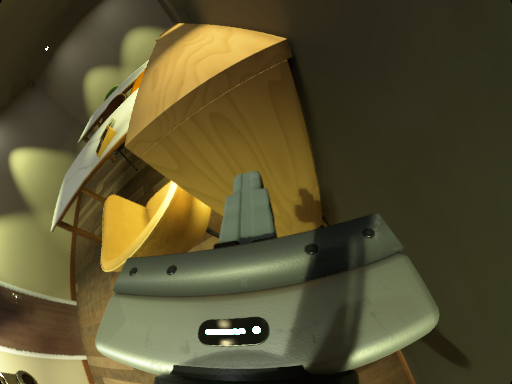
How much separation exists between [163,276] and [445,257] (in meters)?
0.29

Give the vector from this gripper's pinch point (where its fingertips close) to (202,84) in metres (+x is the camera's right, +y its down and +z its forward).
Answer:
(-0.074, -0.151, 0.092)

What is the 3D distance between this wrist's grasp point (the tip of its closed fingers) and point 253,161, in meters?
0.28

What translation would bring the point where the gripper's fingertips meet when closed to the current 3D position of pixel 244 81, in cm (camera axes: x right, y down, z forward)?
(-1.3, -16.7, 11.5)

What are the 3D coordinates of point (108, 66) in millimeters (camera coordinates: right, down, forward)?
(-3378, -2874, 2785)

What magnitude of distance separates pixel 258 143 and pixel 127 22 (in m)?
4.83

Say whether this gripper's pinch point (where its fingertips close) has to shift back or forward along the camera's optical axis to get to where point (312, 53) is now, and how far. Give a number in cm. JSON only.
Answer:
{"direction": "forward", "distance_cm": 5.6}

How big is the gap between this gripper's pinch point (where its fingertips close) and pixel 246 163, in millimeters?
271

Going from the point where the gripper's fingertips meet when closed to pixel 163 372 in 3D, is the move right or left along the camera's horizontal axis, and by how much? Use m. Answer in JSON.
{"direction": "left", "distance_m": 0.020}

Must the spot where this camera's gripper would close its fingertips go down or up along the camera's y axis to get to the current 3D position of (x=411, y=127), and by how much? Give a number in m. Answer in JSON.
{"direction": "up", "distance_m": 0.055}

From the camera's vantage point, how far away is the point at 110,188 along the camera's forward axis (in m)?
2.23

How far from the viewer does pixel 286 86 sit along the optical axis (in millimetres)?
302

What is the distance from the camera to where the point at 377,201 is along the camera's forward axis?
0.29 m

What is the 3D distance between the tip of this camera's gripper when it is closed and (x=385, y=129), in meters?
0.17

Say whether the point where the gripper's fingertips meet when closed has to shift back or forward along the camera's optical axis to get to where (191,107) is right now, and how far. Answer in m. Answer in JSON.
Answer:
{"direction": "forward", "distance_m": 0.114}

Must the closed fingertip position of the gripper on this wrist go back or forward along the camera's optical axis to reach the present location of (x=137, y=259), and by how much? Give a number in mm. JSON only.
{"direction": "back", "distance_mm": 82}

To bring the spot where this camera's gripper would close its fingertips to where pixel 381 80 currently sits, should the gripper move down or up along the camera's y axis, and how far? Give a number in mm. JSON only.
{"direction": "up", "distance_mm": 101}

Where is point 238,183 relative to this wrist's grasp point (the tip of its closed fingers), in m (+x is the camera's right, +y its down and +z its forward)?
(-0.007, 0.001, -0.019)

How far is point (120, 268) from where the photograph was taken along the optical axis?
0.45 m

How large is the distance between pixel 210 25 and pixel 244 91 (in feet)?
1.84
